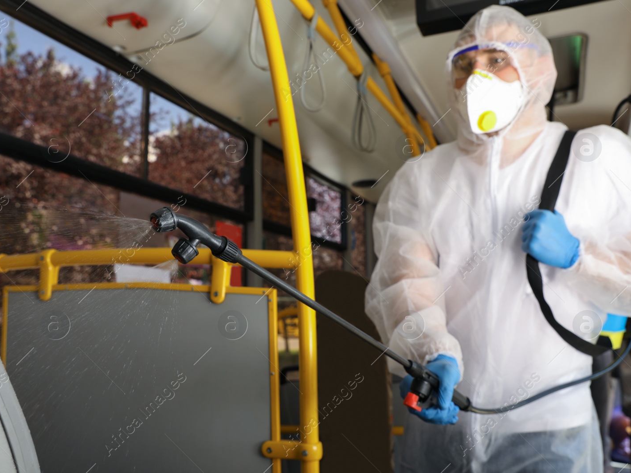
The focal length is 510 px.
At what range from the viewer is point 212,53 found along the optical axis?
233 cm

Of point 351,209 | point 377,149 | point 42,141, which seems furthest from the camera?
point 351,209

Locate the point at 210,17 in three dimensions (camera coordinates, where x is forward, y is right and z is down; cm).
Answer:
(207, -42, -88)

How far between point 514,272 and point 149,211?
2075 mm

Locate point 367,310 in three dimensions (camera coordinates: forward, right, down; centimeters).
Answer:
(153, 16, 22)

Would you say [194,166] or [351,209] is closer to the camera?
[194,166]

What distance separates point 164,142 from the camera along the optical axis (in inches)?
115

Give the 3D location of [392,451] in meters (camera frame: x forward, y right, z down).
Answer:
(2.02, 0.30, 0.85)

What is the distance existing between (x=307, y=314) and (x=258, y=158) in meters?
2.69

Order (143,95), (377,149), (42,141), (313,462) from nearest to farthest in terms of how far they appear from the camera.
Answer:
(313,462)
(42,141)
(143,95)
(377,149)

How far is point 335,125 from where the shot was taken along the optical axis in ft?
11.1

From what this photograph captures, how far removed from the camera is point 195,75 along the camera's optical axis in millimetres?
2570

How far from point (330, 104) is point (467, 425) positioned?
7.45 feet

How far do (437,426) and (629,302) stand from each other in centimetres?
58

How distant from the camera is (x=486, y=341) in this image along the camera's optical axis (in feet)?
4.31

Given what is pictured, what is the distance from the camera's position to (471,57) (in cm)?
154

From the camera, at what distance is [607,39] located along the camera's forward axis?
333cm

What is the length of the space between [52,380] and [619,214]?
5.12 feet

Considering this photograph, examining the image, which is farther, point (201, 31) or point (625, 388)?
point (625, 388)

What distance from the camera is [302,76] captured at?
2.66m

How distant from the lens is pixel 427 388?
3.65ft

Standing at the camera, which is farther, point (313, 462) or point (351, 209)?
point (351, 209)

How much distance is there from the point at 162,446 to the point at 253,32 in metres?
1.71
